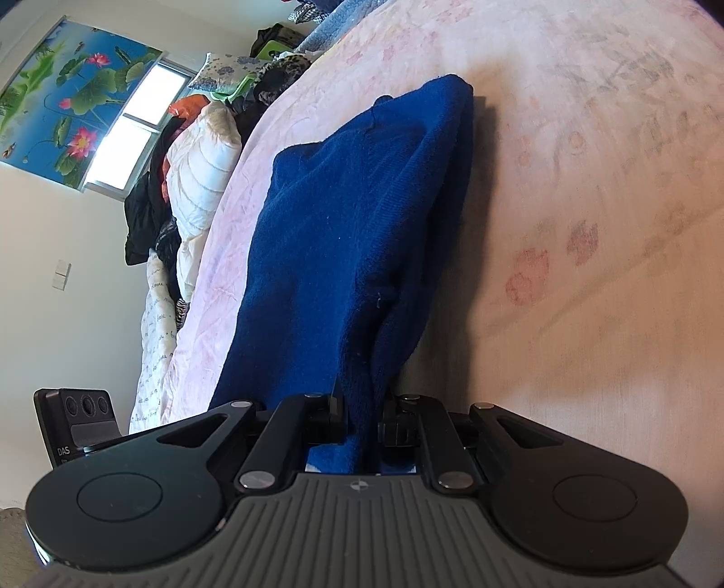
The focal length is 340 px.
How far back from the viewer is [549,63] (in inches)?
5.64

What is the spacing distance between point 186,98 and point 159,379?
87.5cm

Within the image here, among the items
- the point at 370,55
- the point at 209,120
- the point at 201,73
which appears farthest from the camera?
the point at 201,73

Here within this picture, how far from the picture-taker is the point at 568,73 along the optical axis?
132 mm

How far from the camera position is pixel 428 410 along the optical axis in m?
0.089

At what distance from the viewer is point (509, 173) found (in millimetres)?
155

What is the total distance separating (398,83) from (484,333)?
0.254 m

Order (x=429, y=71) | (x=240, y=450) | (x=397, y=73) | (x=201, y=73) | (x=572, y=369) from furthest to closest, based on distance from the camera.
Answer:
(x=201, y=73) → (x=397, y=73) → (x=429, y=71) → (x=572, y=369) → (x=240, y=450)

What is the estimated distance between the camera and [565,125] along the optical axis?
13.2 centimetres

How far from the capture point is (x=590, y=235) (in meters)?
0.114

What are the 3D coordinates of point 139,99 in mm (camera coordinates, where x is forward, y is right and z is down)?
(1667, -1541, -1434)

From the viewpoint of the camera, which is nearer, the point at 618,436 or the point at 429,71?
the point at 618,436

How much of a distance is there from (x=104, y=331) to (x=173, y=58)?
6.658 feet

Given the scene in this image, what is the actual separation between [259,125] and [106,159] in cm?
185.7

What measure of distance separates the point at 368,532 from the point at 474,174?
0.171 m

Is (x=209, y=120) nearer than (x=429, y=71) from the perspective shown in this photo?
No

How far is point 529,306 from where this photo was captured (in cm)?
12.9

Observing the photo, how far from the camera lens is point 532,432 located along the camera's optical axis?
7.1 centimetres

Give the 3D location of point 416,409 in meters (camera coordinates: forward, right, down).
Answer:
(0.091, 0.016, 0.029)

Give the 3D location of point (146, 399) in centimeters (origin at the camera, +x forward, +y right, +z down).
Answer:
(87.8, -66.6, 30.0)

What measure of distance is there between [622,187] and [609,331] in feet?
0.207

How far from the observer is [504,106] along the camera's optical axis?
0.166 metres

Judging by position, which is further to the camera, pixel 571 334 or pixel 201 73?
pixel 201 73
